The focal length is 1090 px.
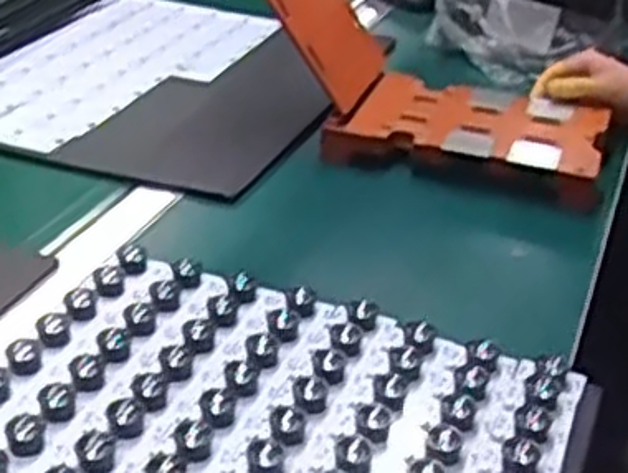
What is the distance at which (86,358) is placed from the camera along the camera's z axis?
68.3 centimetres

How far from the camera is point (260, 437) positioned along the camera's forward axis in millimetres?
640

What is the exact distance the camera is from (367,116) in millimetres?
1006

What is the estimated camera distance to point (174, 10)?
1351 millimetres

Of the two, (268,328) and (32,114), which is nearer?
(268,328)

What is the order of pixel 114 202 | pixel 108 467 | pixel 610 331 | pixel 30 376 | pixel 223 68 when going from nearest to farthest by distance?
pixel 108 467 → pixel 30 376 → pixel 114 202 → pixel 610 331 → pixel 223 68

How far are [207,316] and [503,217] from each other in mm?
327

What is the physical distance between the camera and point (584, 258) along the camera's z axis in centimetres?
91.4

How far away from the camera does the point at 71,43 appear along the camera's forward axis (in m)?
1.222

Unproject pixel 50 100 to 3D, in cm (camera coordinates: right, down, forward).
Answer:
(-26.2, -13.6, 108.6)

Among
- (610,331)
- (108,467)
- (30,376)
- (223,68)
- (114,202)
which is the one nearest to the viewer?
(108,467)

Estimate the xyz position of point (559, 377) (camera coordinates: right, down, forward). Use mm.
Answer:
(158, 91, 703)

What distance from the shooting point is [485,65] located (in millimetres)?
1253

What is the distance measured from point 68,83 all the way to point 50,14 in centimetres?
15.9

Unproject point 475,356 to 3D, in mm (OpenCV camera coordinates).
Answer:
(106, 79, 720)

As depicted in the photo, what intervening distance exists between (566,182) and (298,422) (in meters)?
0.417

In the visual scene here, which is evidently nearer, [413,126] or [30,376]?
[30,376]

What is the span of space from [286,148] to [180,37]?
0.340 m

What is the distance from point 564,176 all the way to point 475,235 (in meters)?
0.095

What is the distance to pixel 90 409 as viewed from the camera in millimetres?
659

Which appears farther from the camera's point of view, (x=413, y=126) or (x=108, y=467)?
(x=413, y=126)

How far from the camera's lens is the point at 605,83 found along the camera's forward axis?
1.083 m
